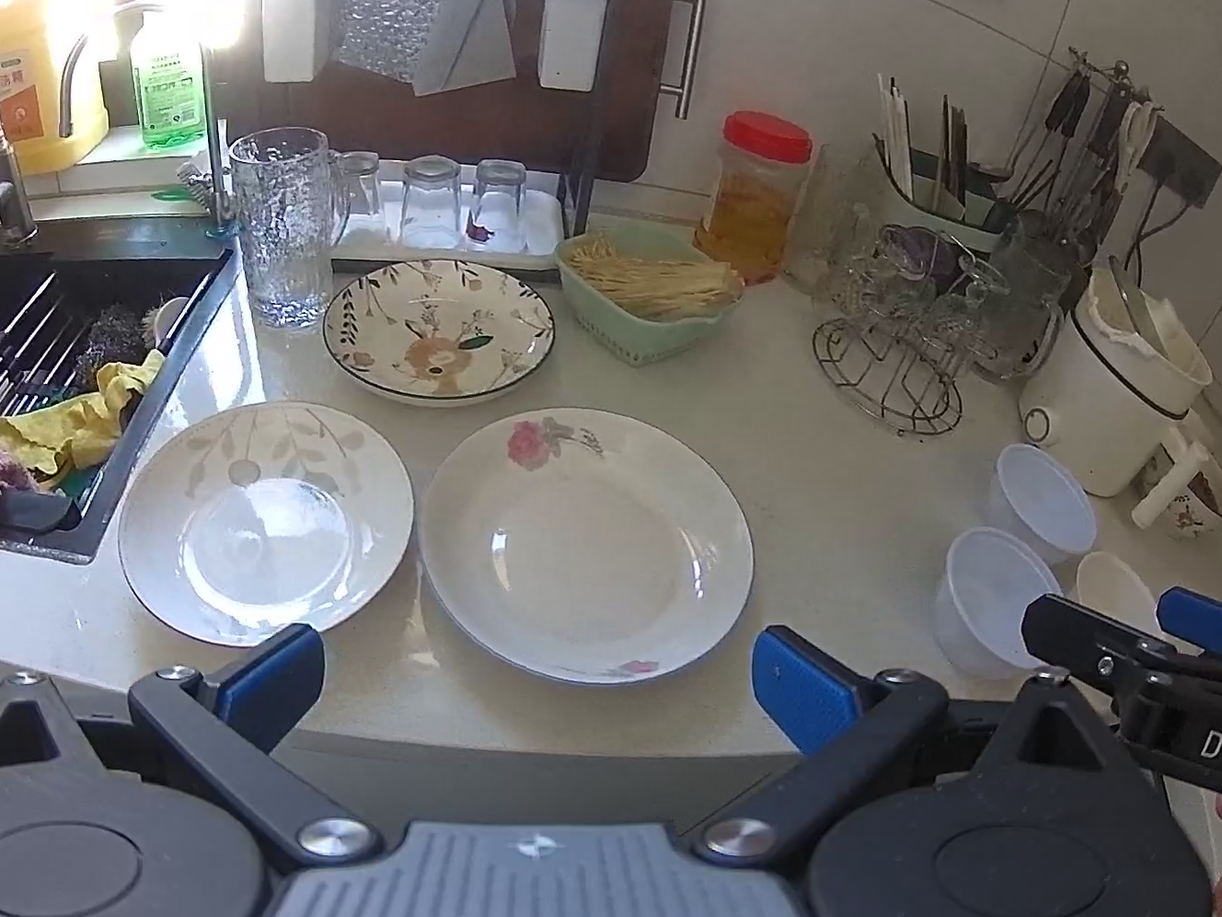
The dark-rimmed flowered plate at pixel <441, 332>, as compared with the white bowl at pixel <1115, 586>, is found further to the left in the image.
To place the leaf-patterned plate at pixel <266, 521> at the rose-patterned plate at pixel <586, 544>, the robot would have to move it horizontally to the right in the image.
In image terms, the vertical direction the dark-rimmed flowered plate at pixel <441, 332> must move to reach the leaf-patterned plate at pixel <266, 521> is down.
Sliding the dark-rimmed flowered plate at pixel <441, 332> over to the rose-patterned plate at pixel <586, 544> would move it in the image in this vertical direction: down.
